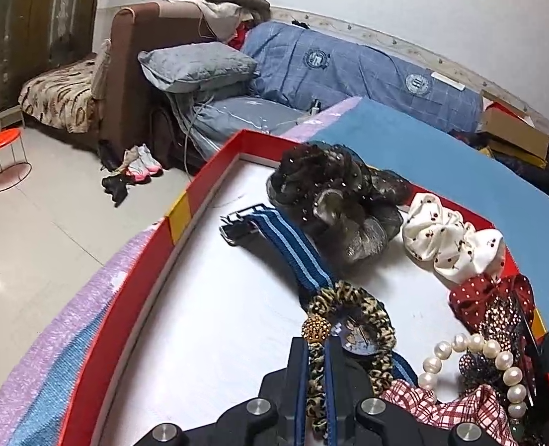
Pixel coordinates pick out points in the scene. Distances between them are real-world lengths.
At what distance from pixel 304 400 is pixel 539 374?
121 millimetres

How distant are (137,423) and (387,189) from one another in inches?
7.55

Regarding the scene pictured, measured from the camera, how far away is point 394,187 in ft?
0.631

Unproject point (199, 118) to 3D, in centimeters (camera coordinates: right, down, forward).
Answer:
(-36.7, -50.4, 138.4)

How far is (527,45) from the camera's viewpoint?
111.4cm

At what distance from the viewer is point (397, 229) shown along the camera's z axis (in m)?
0.196

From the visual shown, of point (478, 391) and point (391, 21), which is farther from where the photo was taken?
point (391, 21)

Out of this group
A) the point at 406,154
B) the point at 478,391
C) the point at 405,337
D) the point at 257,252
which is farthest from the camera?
the point at 406,154

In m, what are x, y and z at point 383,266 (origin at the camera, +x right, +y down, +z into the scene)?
(0.075, 0.029, 0.201)

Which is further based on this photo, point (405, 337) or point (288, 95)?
point (288, 95)

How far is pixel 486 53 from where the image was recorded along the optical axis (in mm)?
1297

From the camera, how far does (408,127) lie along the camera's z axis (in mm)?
555

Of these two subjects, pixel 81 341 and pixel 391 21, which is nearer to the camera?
pixel 81 341

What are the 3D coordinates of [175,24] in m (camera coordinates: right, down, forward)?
(-0.570, -1.088, 1.348)

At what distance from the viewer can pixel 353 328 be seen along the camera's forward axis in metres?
0.133

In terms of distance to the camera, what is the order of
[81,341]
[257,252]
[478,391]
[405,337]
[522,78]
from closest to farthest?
1. [478,391]
2. [81,341]
3. [405,337]
4. [257,252]
5. [522,78]

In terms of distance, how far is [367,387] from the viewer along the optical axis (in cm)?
8.0

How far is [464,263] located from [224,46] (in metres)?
1.837

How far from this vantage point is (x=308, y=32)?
1.629m

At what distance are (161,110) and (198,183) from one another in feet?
5.108

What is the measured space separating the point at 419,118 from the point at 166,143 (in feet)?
4.452

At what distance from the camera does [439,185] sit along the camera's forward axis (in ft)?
1.217

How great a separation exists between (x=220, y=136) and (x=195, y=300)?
4.311 ft
